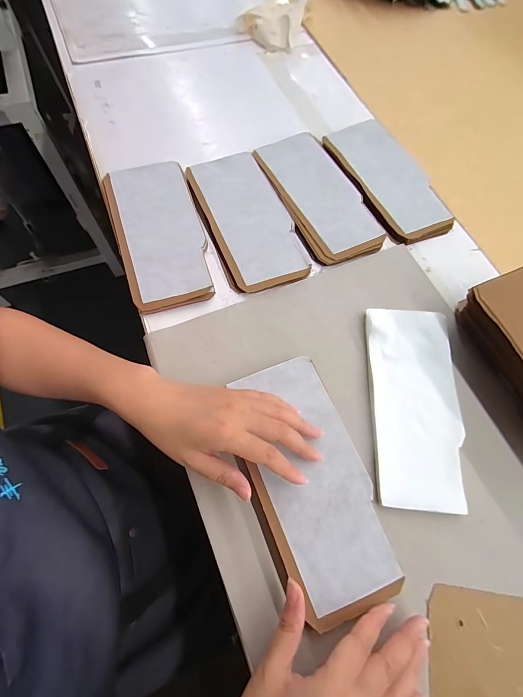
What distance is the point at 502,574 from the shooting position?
30.5 centimetres

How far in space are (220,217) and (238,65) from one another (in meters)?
0.337

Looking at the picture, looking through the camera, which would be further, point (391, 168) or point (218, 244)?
point (391, 168)

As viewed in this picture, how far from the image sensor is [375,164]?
49.9 cm

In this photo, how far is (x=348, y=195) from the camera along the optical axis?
0.466 m

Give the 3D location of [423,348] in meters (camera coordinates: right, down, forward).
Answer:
(0.185, 0.000, 0.376)

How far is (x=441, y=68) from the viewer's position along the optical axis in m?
0.627

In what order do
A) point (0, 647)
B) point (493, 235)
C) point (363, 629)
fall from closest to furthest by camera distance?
point (0, 647)
point (363, 629)
point (493, 235)

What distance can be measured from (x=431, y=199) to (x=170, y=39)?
0.556 m

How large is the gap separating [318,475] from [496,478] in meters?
0.187

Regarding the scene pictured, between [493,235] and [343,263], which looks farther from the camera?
[493,235]

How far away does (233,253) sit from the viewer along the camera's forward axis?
0.425 m

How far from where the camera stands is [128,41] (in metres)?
0.594

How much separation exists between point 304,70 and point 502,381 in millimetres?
622

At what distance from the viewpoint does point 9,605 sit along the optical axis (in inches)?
8.99

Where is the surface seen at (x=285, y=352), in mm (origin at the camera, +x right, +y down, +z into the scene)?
(28, 4, 383)

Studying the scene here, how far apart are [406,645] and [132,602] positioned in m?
0.267

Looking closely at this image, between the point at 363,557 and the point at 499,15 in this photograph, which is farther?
the point at 499,15

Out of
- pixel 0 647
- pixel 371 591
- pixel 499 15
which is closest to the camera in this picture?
pixel 0 647

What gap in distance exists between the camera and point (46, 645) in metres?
0.240

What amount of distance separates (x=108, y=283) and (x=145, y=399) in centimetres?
102.6

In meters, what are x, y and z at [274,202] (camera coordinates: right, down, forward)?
(0.019, -0.205, 0.460)

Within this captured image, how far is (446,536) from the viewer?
0.314 meters
